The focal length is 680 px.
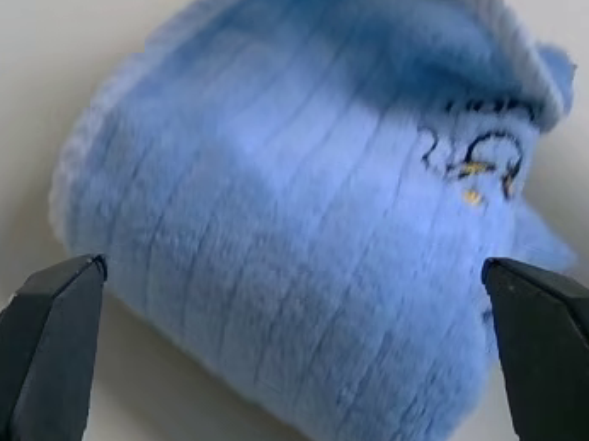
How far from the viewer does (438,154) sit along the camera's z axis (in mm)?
216

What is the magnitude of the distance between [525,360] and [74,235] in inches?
5.45

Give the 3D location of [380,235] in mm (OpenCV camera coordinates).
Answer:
(24, 4, 190)

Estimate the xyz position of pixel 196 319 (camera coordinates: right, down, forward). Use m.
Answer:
(-0.028, 0.029, 0.193)

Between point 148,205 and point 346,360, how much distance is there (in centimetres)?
7.0

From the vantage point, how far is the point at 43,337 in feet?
0.288

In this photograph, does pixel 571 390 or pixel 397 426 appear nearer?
pixel 571 390

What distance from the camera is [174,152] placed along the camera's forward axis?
192mm

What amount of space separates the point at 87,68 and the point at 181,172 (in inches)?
4.02

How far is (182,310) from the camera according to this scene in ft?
0.636

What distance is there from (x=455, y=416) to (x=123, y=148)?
0.391ft

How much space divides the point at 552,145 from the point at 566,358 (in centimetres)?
24.2

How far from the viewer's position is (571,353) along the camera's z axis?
0.094 meters

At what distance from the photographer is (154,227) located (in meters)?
0.189

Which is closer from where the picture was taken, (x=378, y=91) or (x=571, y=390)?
(x=571, y=390)

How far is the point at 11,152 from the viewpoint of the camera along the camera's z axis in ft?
0.765

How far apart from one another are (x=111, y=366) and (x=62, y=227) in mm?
45

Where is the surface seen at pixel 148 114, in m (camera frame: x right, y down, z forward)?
(-0.043, -0.031, 0.195)

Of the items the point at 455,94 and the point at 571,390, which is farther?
the point at 455,94

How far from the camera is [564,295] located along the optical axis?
10.0 centimetres

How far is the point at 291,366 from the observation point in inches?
7.32
